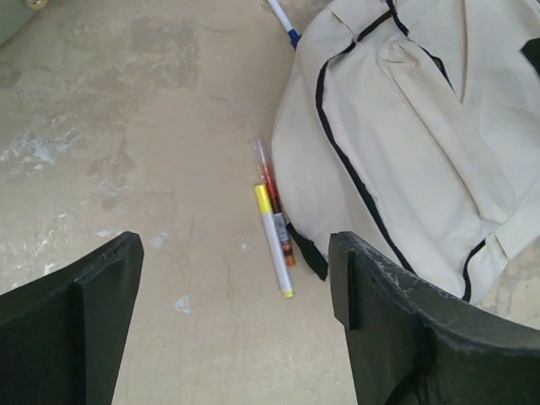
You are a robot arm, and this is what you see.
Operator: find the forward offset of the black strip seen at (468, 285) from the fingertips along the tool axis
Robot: approx. 14.8 centimetres
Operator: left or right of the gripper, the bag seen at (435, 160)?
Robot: right
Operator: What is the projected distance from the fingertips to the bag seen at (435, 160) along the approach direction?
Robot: approx. 24.8 centimetres
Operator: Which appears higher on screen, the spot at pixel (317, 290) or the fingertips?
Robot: the fingertips
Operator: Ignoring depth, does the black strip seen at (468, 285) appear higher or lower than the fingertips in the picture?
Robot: lower
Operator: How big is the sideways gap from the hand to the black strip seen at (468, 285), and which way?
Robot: right 23.6 centimetres
